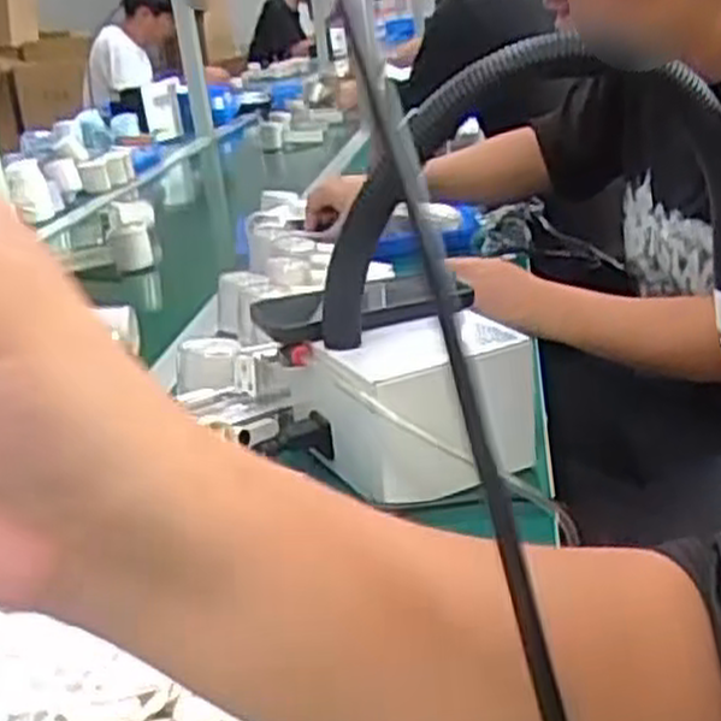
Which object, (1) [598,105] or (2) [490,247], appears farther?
(2) [490,247]

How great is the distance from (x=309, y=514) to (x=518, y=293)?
687mm

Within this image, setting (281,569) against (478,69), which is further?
(478,69)

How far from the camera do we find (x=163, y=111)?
2.39 meters

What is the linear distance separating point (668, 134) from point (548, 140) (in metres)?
0.14

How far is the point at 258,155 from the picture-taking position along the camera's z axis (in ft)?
7.28

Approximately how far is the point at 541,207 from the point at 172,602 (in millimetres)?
1278

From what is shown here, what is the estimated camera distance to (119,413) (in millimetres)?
216

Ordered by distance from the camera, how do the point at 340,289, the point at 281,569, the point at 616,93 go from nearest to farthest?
the point at 281,569 < the point at 340,289 < the point at 616,93

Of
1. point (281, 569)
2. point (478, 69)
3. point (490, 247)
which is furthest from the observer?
point (490, 247)

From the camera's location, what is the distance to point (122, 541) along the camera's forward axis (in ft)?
0.74

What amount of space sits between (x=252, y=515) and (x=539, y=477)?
19.03 inches

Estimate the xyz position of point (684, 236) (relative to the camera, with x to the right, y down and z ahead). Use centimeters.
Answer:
(32.1, -12.3, 95.1)

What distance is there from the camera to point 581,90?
1017mm

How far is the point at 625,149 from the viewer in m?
1.12

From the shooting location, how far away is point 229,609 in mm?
238

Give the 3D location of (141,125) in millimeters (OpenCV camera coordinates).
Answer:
(-464, -496, 2107)

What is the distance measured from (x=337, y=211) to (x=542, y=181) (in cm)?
28.3

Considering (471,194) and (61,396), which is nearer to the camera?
(61,396)

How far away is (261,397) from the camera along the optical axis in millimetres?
771

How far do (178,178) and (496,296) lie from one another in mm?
1539

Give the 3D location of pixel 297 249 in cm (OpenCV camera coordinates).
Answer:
(-7.4, -13.0, 115.7)

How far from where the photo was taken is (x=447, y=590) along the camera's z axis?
26.4 centimetres
